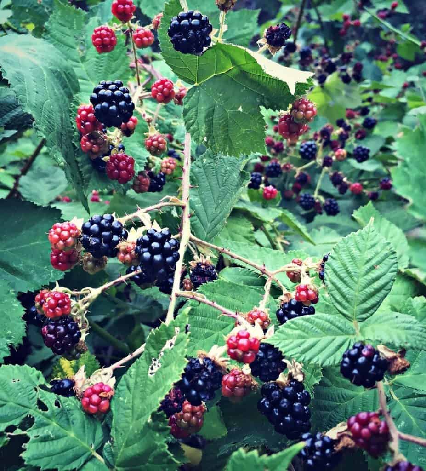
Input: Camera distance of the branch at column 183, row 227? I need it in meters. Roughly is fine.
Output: 0.33
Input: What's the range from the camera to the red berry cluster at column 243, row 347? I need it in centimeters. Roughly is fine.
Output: 27
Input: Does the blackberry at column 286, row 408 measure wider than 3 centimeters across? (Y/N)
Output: N
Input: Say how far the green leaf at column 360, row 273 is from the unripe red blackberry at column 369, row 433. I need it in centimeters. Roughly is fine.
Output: 7
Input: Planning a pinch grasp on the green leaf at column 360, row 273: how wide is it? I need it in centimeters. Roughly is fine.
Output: 3
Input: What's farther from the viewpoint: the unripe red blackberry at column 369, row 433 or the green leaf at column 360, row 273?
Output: green leaf
